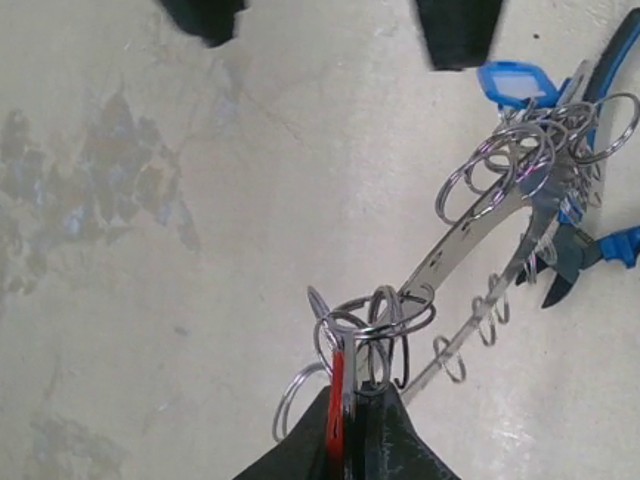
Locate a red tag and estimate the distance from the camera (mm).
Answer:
(336, 421), 111 mm

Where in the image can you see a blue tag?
(516, 81)

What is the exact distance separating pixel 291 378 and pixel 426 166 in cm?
15.3

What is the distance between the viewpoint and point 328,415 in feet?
0.376

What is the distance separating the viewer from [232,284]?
15.97 inches

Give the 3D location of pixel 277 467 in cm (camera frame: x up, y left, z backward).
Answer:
(-3.3, 0.6, -9.2)

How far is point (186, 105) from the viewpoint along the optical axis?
0.416m

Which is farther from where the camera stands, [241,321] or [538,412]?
[241,321]

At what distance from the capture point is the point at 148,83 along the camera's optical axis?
1.399ft

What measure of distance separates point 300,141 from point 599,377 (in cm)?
21.7

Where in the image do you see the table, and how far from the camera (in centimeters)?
(27, 253), 46.8 centimeters

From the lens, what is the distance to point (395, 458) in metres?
0.094

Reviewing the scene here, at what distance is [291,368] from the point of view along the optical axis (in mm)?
391

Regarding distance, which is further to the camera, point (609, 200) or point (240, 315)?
point (240, 315)

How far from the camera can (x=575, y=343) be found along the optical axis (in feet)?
1.070

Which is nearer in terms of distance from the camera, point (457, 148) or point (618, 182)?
point (618, 182)

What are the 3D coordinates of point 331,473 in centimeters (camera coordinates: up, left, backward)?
(-3.7, -0.2, -9.8)

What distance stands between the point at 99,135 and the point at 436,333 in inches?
10.12

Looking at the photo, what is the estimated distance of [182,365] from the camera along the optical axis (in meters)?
0.422

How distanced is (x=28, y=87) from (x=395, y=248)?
0.281 m

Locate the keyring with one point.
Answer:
(467, 242)
